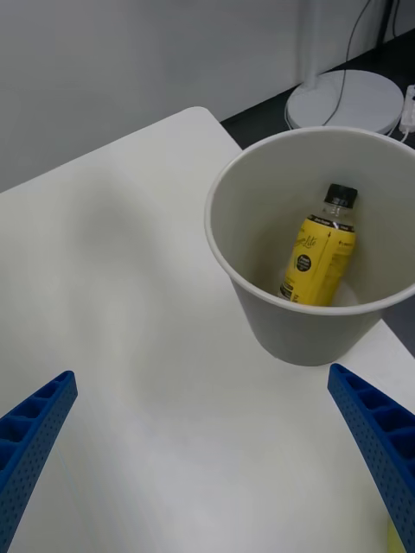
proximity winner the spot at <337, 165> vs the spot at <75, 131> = the spot at <337, 165>
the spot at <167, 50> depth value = 1444 mm
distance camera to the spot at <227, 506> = 388 mm
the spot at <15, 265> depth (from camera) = 633 mm
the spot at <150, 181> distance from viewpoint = 688 mm
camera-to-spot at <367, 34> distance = 1836 mm
